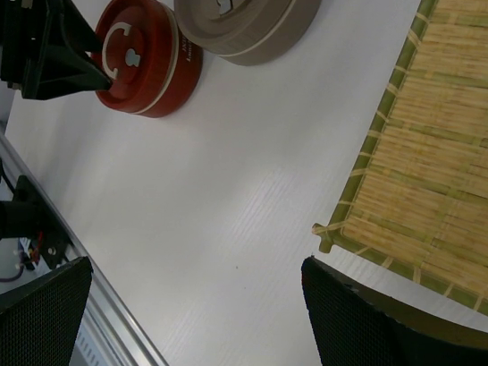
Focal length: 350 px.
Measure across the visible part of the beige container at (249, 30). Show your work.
Real size ≈ 10.3 cm
Opposite edges: (182, 31), (305, 31)
Apparent size = 305 - 182 = 123 px
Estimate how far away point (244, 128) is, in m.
0.338
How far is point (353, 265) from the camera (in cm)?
27.2
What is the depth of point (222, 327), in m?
0.356
